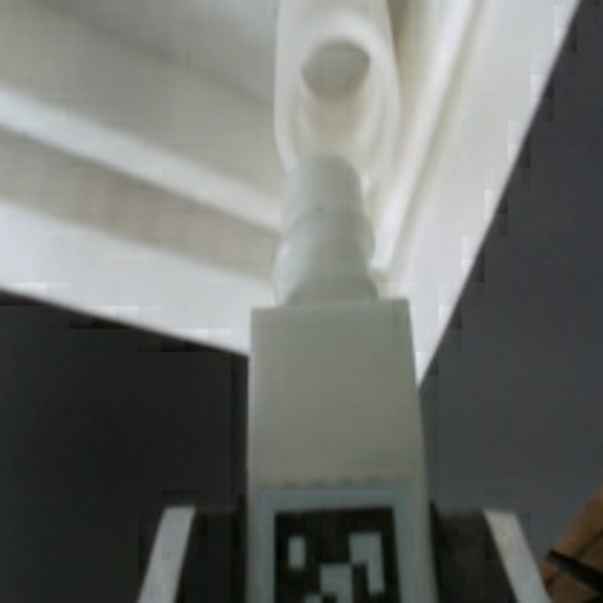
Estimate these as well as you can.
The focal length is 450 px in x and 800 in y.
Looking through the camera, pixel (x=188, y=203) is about 14.1cm away.
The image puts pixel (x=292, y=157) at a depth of 12.2cm.
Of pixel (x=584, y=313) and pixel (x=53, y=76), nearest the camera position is pixel (x=53, y=76).
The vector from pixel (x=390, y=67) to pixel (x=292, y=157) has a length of 2.8cm.
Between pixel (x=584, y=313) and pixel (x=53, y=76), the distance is 20.3cm.
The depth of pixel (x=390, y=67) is 11.2cm.
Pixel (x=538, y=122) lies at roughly 15.5cm from the camera.
